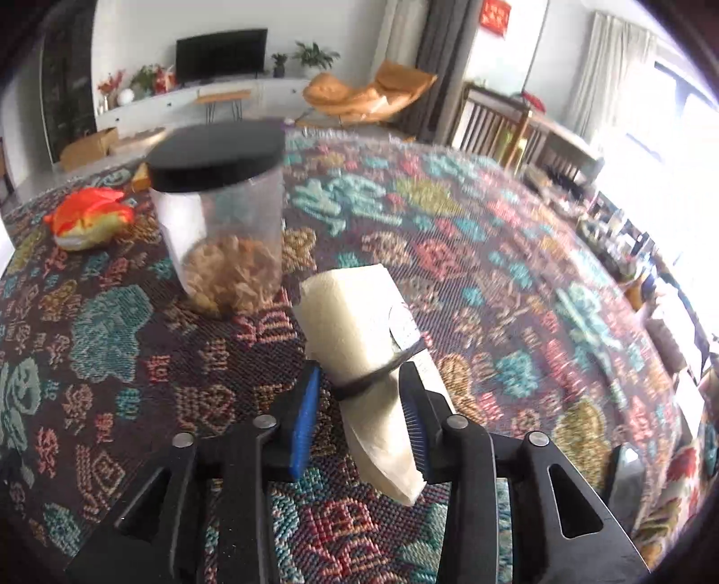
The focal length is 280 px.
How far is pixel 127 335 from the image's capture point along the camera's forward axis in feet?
0.531

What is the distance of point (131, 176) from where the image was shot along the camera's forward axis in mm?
307

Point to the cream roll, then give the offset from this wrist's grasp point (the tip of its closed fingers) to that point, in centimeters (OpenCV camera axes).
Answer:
(360, 355), offset (0.1, -1.1, -0.5)

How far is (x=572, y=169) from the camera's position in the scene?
6.758 feet

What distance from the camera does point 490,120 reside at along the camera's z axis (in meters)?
1.647

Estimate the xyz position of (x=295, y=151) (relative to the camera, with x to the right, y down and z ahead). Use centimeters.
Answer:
(-9.8, -23.7, 39.8)

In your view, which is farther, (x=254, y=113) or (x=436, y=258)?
(x=254, y=113)

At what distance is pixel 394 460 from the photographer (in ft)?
0.351

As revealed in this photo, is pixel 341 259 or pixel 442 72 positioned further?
pixel 442 72

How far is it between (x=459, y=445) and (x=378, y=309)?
8.3 cm

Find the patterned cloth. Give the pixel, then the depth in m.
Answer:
(472, 252), 0.297 m

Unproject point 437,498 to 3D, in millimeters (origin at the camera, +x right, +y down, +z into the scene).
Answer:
(49, 121, 130)

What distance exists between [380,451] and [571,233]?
553mm

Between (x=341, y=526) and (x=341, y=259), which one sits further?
(x=341, y=259)

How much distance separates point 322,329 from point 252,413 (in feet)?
0.250

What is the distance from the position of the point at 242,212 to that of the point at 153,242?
0.173 m

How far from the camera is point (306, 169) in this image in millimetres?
361

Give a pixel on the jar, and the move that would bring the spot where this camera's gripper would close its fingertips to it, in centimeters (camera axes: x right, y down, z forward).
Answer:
(220, 225), offset (-7.6, -7.7, 0.8)

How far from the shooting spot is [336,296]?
0.131 m

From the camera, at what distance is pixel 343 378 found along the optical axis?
0.405ft
